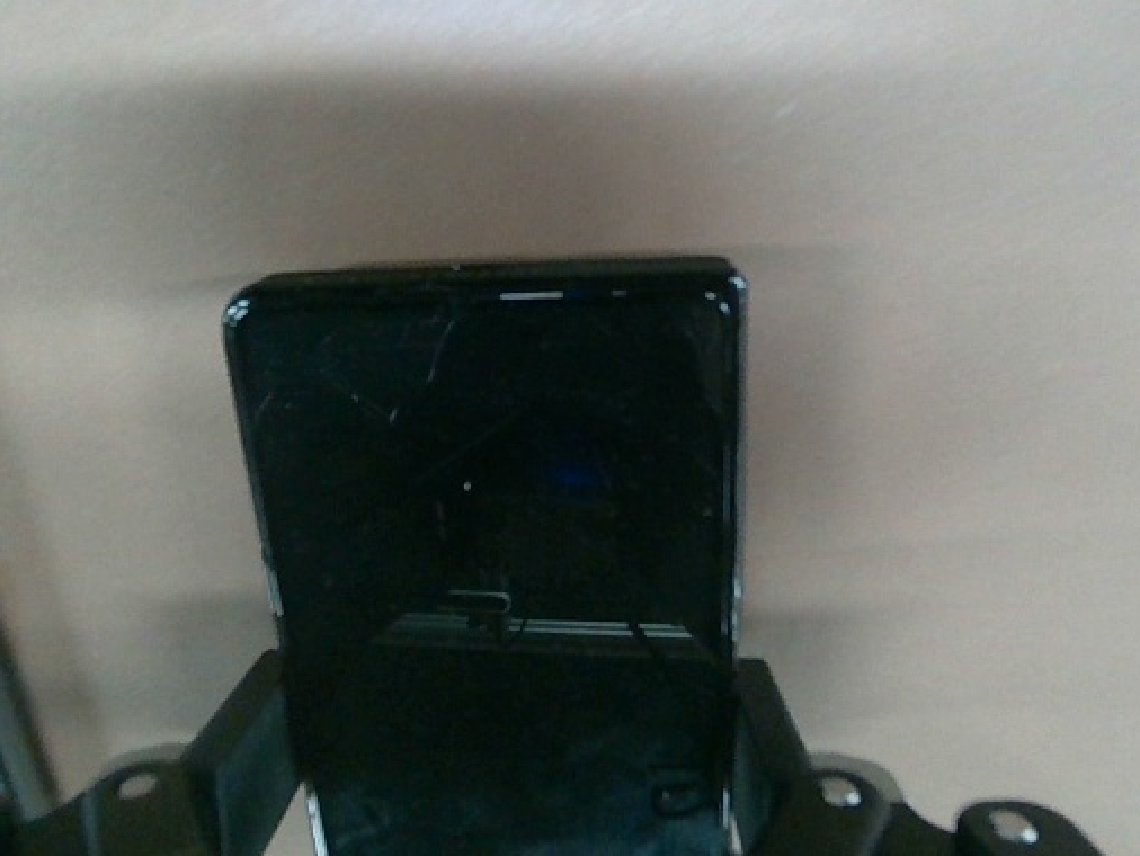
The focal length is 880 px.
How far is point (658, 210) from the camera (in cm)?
12.7
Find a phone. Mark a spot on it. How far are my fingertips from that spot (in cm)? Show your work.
Where the fingertips would meet: pixel (522, 690), depth ≈ 16.4 cm
Phone: pixel (492, 449), depth ≈ 12.4 cm
Ahead = object depth − fingertip depth = 12.4 − 16.4 = -4.0 cm
Right of the fingertips ≈ -0.2 cm
Down from the fingertips ≈ -4.9 cm
Straight-line distance = √(ahead² + right² + down²) = √((-4.0)² + (-0.2)² + (-4.9)²) = 6.3 cm
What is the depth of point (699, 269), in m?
0.117
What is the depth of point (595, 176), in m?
0.125
